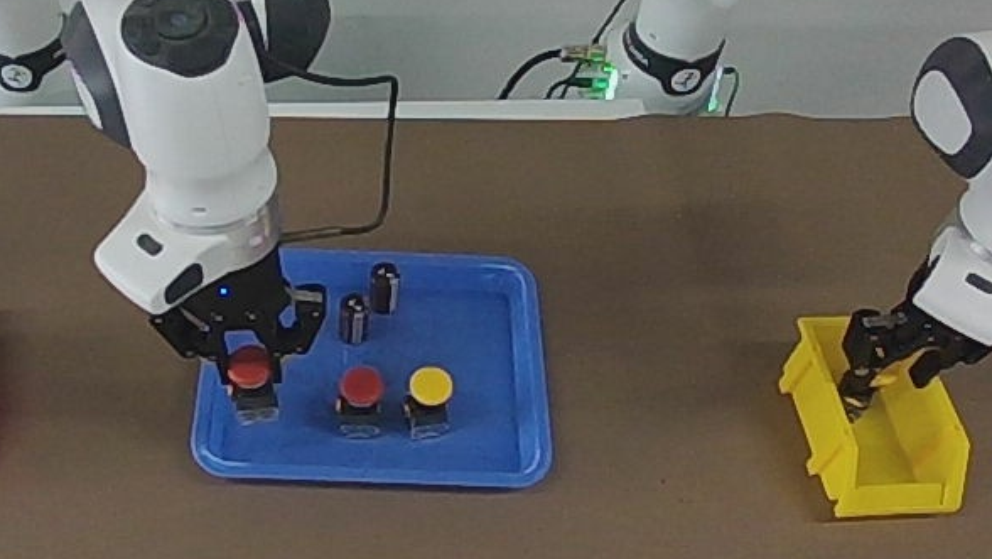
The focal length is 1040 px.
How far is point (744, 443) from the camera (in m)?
0.99
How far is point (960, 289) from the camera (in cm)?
76.3
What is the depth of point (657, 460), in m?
0.98
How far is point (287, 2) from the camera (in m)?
0.69
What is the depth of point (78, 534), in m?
0.93
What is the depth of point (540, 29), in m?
1.94
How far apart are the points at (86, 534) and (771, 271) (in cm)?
75.4
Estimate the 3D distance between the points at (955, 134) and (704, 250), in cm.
37.9
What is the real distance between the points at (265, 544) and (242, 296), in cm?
28.6
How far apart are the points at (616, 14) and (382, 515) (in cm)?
77.2
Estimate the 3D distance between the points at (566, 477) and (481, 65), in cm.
120.2
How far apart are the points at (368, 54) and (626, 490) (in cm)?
122.1
